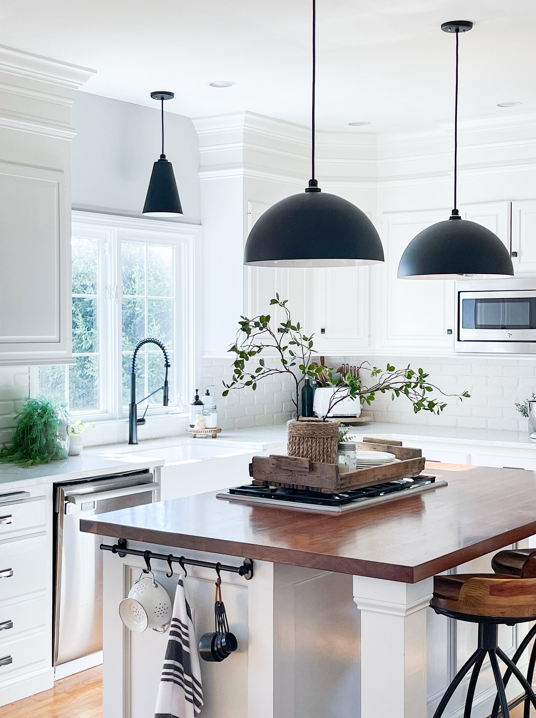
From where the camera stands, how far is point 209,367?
5.30 m

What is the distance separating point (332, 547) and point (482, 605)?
1.66 ft

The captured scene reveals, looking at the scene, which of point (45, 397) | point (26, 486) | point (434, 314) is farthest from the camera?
point (434, 314)

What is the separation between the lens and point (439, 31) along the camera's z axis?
3439 mm

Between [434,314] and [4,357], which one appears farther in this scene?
[434,314]

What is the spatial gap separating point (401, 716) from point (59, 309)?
2576 millimetres

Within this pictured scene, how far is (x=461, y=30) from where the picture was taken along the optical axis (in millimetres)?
3389

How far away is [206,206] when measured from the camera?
17.0 feet

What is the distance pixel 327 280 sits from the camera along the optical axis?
546cm

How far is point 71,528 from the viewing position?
368 centimetres

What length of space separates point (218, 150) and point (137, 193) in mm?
633

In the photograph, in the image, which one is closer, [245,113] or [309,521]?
[309,521]

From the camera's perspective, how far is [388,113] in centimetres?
484

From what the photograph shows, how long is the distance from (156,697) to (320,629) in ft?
1.75

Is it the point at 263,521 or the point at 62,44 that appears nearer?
the point at 263,521

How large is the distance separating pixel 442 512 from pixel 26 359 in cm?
208

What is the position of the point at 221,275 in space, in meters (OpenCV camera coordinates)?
(-0.29, -0.51, 5.12)

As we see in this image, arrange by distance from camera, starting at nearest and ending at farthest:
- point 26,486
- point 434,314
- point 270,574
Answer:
point 270,574 < point 26,486 < point 434,314

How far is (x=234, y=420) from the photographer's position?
214 inches

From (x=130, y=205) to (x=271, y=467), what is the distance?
2.31 m

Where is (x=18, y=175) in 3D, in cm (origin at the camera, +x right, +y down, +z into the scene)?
(-113, -83, 377)

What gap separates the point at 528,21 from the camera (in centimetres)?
332

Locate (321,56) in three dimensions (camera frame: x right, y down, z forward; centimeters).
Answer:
(24, -137, 378)
